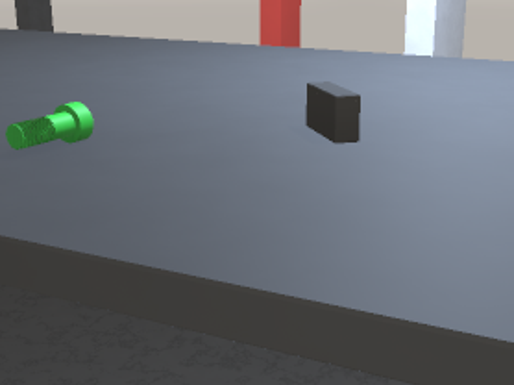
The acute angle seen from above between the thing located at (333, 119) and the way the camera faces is 16 deg.
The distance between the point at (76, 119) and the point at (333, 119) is 20.3 cm.
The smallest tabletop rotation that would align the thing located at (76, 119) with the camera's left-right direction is 57 deg.
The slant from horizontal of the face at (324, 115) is 90 deg.
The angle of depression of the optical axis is 18 deg.
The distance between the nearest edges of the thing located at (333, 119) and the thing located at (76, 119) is 18.2 cm.
